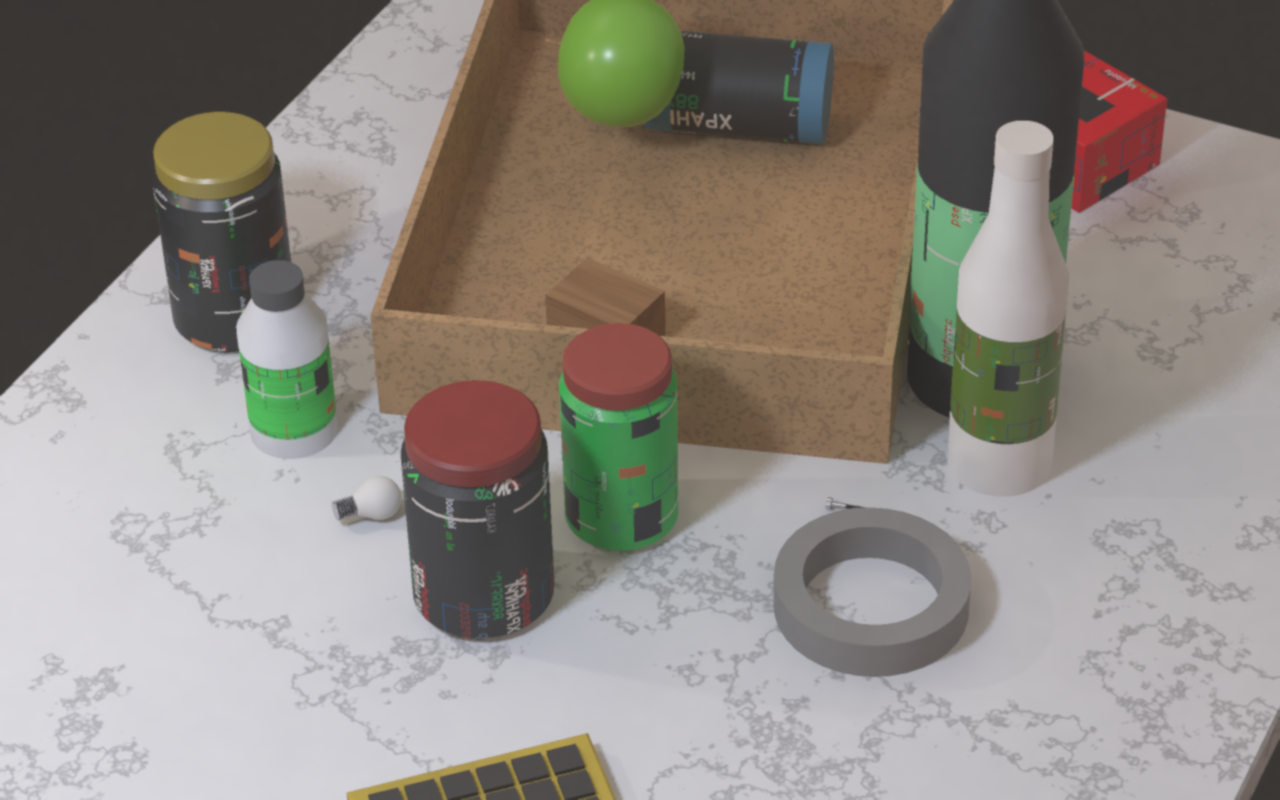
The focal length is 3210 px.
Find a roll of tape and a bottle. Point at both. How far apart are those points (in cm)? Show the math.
Roll of tape: pixel (870, 640), depth ≈ 170.6 cm
Bottle: pixel (286, 365), depth ≈ 181.1 cm
Difference across the image ≈ 35.4 cm
Depth difference = 181.1 - 170.6 = 10.5 cm
Distance = sqrt(difference across the image^2 + depth difference^2) = sqrt(35.4^2 + 10.5^2) = 36.9 cm
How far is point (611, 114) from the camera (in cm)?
198.3
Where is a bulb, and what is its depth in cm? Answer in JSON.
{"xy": [370, 500], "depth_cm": 180.1}
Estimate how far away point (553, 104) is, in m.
2.110
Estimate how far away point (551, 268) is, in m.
1.981
